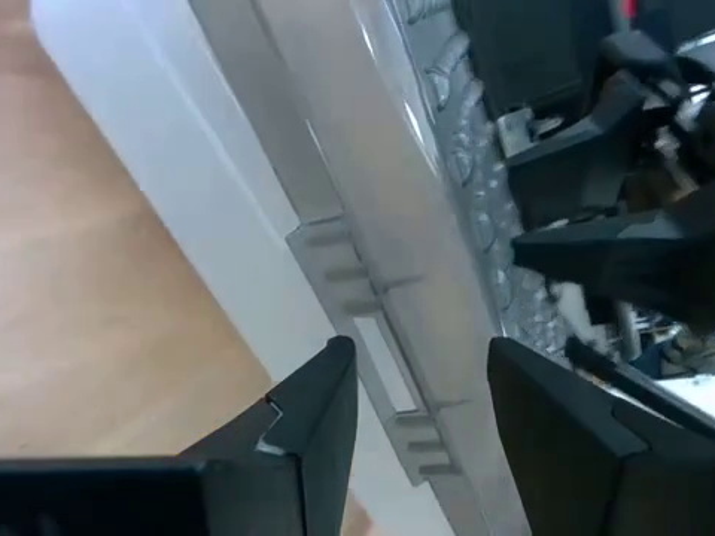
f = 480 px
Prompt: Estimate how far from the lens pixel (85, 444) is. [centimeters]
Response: Close to 10.6 centimeters.

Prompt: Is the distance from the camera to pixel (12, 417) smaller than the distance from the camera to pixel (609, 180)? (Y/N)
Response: Y.

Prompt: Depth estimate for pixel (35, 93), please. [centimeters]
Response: About 11.4 centimeters.

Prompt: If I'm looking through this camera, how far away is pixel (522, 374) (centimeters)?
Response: Depth: 8.5 centimeters.

